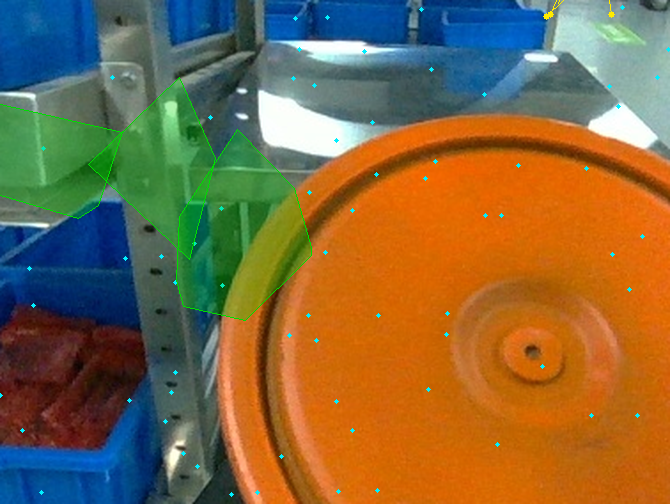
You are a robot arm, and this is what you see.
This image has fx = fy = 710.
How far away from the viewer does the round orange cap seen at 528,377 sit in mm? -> 64 mm
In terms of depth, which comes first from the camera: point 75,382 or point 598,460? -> Point 598,460
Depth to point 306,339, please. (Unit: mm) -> 64 mm
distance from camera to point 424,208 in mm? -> 66 mm
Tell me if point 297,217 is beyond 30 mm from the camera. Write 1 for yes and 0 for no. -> 1
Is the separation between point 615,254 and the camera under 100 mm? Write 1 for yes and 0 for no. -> 1
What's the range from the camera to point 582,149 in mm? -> 65 mm
